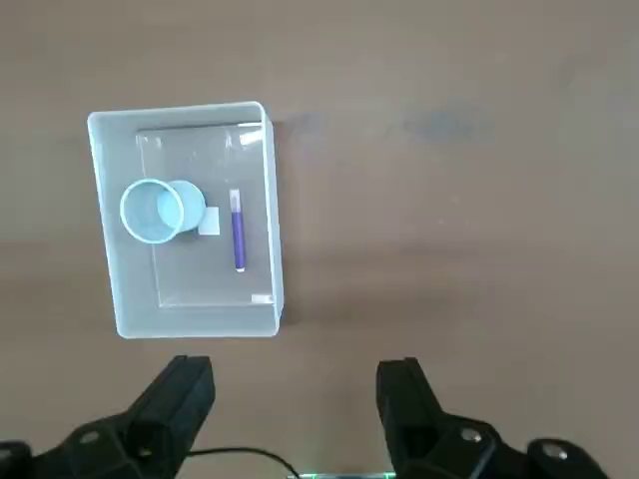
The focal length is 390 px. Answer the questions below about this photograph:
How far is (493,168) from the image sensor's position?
584mm

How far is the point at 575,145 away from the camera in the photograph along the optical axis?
0.570 meters

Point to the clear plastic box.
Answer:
(175, 112)

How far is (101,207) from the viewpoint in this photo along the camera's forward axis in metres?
0.536

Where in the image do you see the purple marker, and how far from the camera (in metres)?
(239, 230), 0.621 metres

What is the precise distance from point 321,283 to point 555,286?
1.222 feet

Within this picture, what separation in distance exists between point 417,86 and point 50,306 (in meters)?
0.718

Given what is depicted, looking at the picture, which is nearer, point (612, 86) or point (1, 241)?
point (612, 86)

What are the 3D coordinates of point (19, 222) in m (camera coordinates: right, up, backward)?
(-0.515, 0.037, -0.650)

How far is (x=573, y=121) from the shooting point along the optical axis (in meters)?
0.565

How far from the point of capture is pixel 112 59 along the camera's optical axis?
23.35 inches

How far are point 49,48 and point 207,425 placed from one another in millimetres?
678

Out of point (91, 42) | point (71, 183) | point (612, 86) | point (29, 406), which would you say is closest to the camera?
point (612, 86)

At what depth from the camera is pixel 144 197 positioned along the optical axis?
559 mm

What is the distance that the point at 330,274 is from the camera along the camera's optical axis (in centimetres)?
63.0

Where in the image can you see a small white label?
[209, 222]

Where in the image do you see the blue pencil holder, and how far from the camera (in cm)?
[152,211], 58.3 cm

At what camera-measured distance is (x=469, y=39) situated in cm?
55.5

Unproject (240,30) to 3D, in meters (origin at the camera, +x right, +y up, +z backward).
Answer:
(-0.123, 0.320, -0.574)

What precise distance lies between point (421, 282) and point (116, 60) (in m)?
0.593

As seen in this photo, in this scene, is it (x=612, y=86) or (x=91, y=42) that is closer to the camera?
(x=612, y=86)
